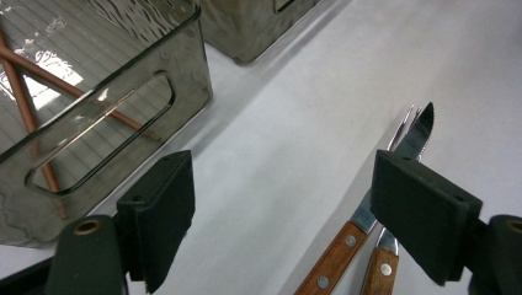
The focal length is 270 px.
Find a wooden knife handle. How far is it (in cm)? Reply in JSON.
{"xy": [323, 277], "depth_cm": 14.5}
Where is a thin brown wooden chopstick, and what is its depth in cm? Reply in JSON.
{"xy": [15, 79], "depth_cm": 20.0}
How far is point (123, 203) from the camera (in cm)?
6.5
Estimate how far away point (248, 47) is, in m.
0.21
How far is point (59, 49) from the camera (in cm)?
22.5
